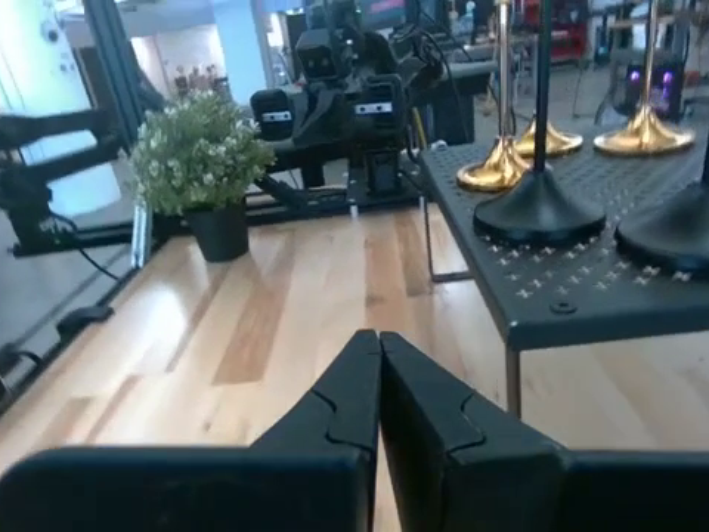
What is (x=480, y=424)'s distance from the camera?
0.208ft

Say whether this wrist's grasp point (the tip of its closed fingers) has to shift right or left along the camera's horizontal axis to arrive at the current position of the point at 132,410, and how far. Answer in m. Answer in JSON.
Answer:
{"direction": "left", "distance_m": 0.192}

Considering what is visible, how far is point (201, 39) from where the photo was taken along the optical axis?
425.4 centimetres

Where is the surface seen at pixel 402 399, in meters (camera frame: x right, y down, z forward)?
(0.008, 0.021, 0.077)

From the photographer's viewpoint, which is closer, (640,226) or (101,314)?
(640,226)

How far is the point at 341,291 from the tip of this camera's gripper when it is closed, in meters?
0.426

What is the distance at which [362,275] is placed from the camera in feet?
1.857

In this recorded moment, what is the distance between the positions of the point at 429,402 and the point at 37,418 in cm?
44.6

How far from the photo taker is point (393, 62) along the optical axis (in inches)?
25.97

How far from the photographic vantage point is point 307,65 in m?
0.563

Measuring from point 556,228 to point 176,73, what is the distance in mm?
4789

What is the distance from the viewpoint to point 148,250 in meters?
0.709

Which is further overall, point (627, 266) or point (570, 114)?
point (570, 114)

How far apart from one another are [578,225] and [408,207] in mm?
511

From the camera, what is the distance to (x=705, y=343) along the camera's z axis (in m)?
0.382

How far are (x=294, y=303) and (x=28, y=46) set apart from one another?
389.2 centimetres

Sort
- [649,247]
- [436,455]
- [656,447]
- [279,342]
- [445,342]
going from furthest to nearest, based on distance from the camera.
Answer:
[279,342] > [445,342] > [656,447] > [649,247] > [436,455]

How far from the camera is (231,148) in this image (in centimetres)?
57.2

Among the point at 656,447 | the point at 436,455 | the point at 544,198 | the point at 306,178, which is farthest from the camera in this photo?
the point at 306,178

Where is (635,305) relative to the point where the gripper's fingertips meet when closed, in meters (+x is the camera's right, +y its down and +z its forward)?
(0.104, -0.004, 0.081)

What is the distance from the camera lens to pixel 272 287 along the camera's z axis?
56.9cm

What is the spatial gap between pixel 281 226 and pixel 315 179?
0.368 metres

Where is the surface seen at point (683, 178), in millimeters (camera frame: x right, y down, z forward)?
(209, -56, 313)

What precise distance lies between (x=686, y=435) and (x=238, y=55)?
178.93 inches

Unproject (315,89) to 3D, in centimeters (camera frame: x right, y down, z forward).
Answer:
(-4.7, -21.0, 56.9)

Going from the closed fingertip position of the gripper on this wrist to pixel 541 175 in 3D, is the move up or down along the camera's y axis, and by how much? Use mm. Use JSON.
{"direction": "up", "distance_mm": 68}

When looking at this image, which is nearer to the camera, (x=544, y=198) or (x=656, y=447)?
(x=544, y=198)
